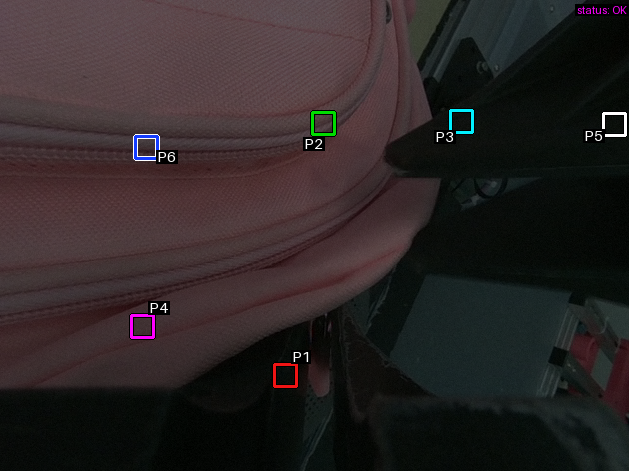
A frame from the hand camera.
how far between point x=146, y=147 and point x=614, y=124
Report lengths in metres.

0.098

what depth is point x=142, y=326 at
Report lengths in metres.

0.098

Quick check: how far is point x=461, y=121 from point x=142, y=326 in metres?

0.086

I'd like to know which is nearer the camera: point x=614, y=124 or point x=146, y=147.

point x=614, y=124

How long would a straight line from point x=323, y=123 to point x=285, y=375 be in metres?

0.075

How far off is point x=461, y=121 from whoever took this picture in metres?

0.095

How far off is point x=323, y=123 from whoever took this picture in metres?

0.126

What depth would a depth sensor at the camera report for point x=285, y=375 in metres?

0.085

